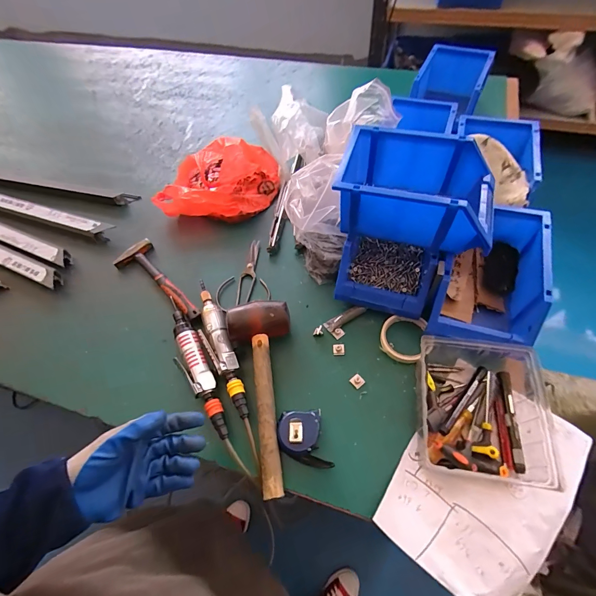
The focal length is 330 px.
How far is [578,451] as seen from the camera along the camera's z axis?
482mm

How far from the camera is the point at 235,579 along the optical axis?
2.045 ft

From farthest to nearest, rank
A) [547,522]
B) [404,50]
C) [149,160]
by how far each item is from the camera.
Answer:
[404,50]
[149,160]
[547,522]

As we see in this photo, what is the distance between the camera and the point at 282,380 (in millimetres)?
587

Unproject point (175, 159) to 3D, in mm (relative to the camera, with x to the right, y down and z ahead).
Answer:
(-348, -394, 930)

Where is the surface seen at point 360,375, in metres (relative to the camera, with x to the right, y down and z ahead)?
(0.108, 0.135, 0.568)

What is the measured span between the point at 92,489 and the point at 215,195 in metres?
0.606

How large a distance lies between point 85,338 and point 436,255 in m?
0.681

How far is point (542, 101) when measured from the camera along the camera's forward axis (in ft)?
5.583

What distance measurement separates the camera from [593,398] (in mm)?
729

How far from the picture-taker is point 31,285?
72.2 cm

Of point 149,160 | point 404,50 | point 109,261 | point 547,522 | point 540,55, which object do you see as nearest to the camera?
point 547,522

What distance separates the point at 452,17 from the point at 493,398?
75.69 inches

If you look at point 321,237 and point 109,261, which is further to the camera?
point 109,261

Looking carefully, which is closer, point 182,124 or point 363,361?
point 363,361

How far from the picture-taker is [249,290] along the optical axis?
687mm

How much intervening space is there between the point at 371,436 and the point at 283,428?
0.142 m

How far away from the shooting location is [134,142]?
0.985 m

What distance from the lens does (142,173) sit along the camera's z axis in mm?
880

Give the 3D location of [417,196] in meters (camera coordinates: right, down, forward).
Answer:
(0.170, -0.144, 0.467)

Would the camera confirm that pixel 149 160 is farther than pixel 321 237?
Yes

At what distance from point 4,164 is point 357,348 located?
3.966 feet

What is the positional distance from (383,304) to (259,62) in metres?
1.088
